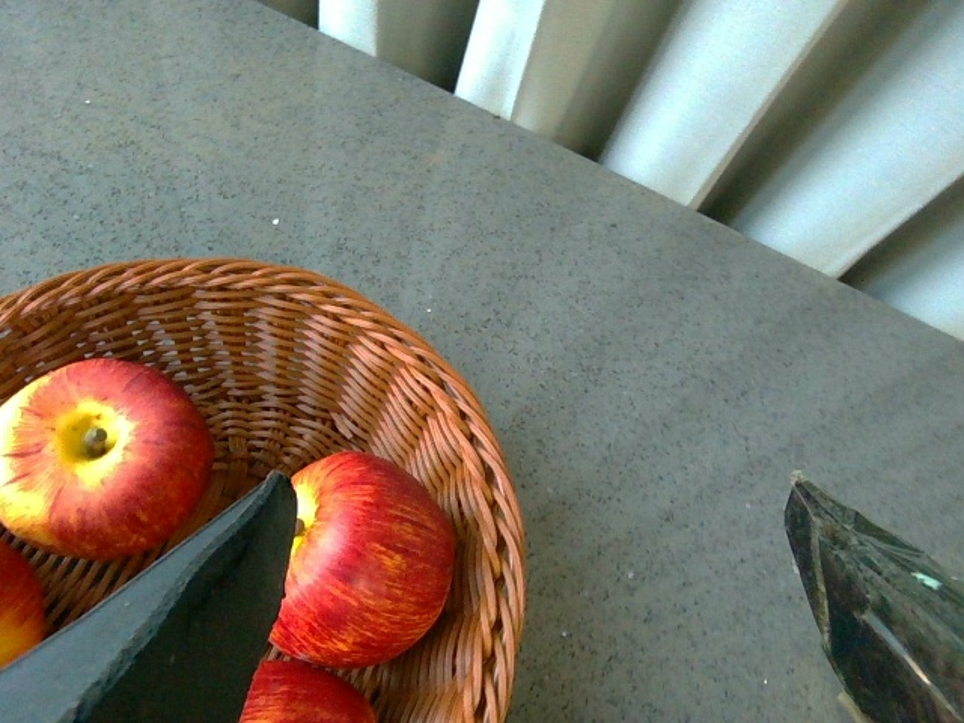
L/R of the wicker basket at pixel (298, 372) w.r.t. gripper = Left.
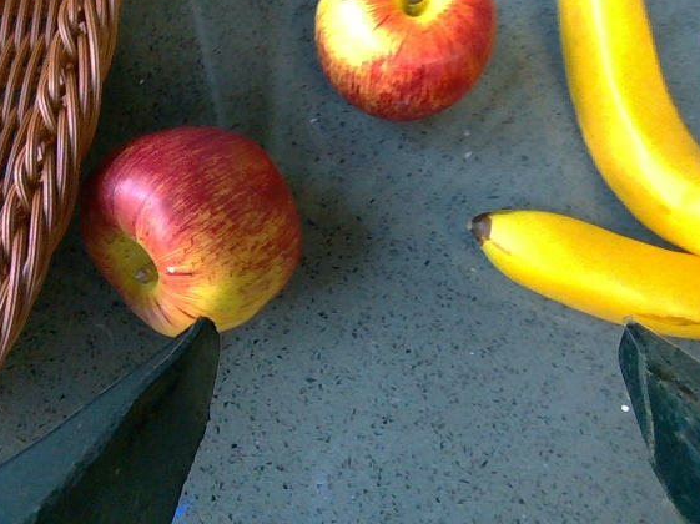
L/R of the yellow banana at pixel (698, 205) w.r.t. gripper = Right.
